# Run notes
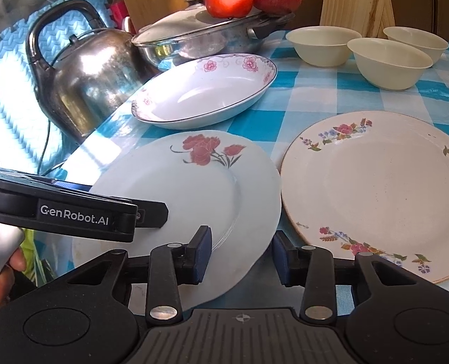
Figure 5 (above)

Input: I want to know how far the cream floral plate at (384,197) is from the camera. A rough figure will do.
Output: 16 centimeters from the camera.
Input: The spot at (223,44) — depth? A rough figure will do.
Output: That's 35 centimeters.
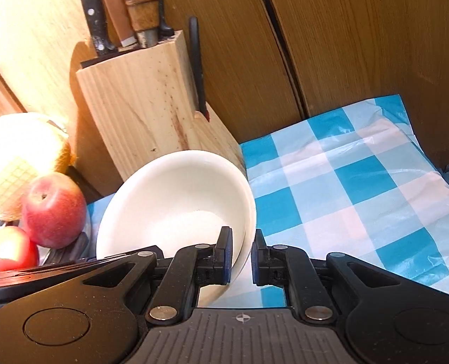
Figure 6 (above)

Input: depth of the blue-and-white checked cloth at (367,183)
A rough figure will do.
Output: It's about 25 centimeters away.
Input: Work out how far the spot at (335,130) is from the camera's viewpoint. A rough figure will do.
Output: I'd say 32 centimeters.
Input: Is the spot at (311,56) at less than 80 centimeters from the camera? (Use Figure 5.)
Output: yes
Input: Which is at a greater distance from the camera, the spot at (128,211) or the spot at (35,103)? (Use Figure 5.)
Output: The spot at (35,103), I'd say.
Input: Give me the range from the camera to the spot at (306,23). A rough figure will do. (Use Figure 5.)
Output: Approximately 46 centimeters.
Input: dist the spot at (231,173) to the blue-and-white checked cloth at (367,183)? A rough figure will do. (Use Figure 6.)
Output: ~18 centimeters
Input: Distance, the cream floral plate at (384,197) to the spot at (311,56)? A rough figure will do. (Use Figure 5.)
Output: approx 24 centimeters
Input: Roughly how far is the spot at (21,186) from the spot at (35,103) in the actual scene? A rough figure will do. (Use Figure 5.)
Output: 60 centimeters
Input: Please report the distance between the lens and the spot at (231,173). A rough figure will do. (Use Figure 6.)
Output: That's 15 centimeters.
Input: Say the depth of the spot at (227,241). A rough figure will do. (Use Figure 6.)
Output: Depth: 12 centimeters.
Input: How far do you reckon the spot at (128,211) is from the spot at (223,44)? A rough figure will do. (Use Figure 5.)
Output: 31 centimeters
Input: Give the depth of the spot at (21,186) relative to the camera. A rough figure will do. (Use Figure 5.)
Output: 9 centimeters from the camera.
